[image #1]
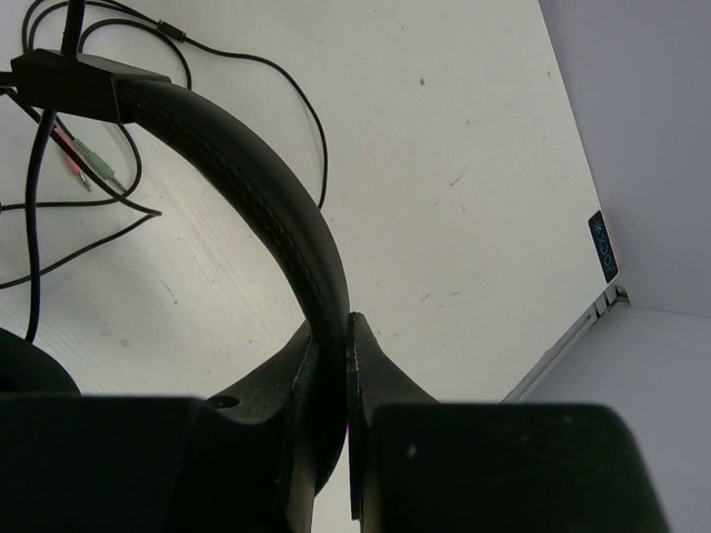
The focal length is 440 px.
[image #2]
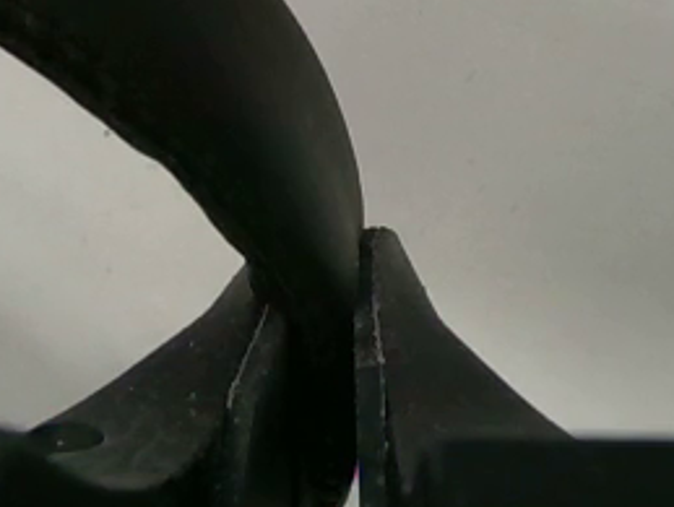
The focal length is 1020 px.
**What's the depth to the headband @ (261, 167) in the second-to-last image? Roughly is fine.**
~10 centimetres

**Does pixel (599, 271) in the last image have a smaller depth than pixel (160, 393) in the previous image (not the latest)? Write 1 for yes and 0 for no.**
0

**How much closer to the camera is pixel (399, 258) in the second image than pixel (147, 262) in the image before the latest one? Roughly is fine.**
20 centimetres

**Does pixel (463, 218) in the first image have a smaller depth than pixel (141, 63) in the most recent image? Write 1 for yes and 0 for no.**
0

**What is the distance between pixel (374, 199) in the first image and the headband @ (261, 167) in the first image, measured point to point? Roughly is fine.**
~34 centimetres

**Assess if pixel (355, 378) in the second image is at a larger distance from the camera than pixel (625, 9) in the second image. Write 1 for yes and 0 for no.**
0

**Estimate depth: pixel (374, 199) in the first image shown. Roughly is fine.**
~44 centimetres

